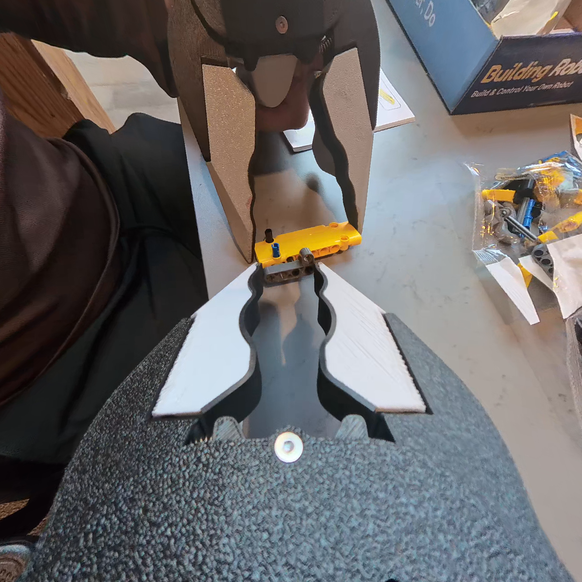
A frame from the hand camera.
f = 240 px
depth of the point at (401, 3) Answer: 26.7 cm.
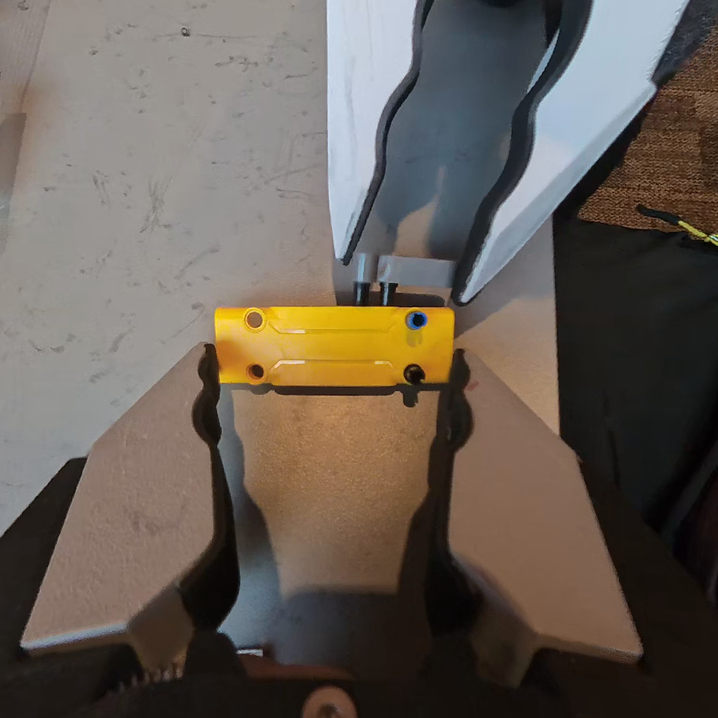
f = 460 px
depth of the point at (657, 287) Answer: 26.8 cm.
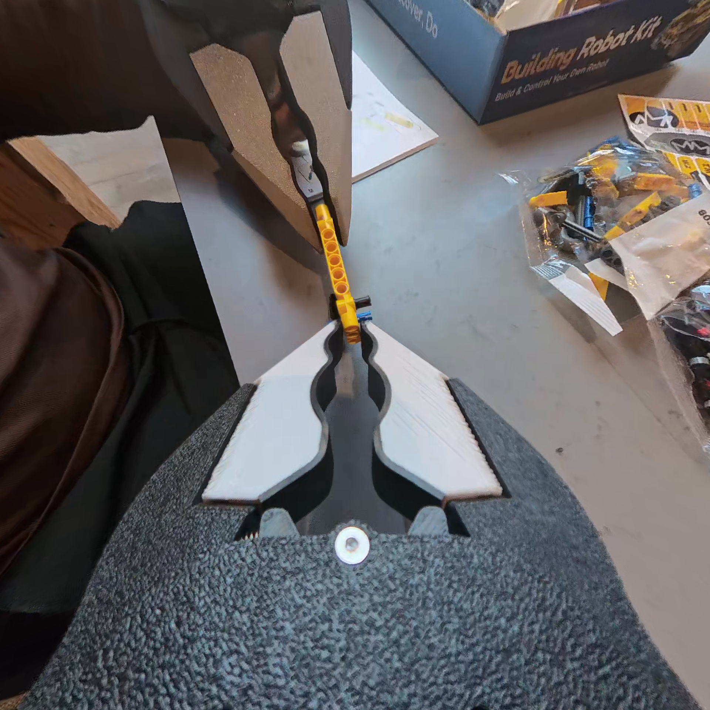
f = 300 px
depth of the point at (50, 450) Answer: 20.8 cm.
